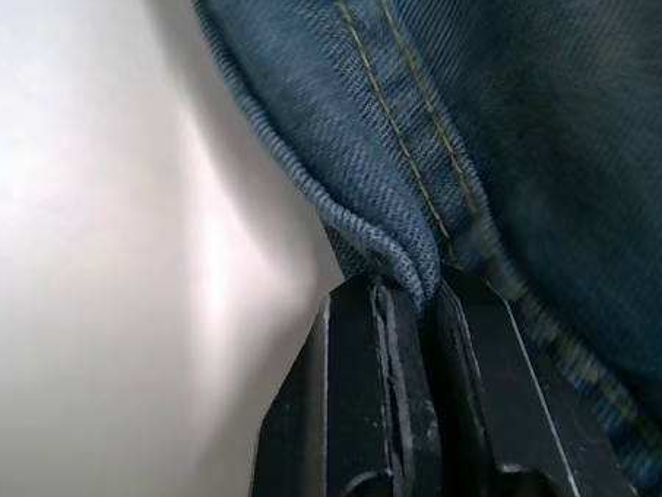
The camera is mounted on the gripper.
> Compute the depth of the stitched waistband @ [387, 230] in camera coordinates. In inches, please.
It's roughly 3.3 inches from the lens.
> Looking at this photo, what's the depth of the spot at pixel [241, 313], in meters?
0.096 meters, roughly.
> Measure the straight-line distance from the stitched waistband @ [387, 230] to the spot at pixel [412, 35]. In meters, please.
approx 0.038 meters
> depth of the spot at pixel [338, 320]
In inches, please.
Around 2.8 inches.
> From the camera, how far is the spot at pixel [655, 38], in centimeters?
Somewhere near 7.3 centimeters.
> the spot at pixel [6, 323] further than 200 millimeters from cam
no
